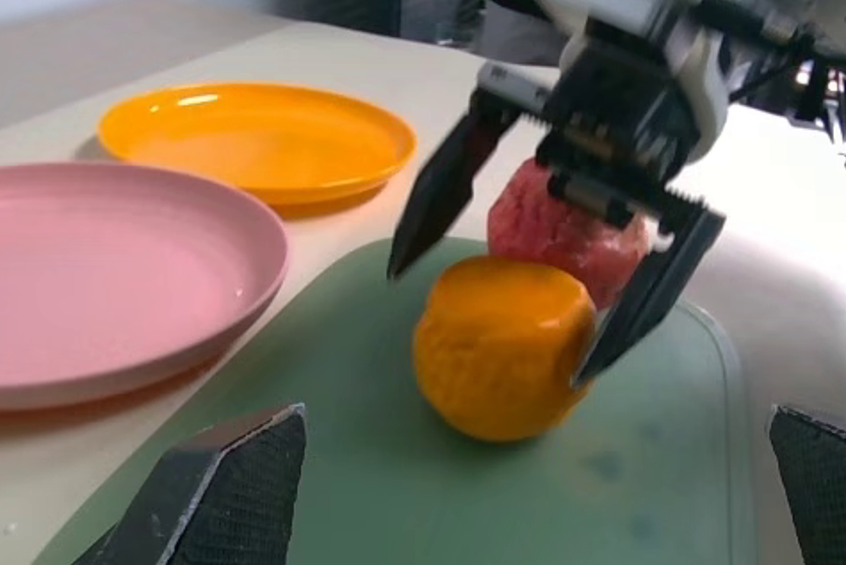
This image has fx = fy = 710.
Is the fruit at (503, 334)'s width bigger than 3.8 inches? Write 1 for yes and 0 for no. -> 0
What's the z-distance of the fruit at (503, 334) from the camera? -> 9.1 inches or so.
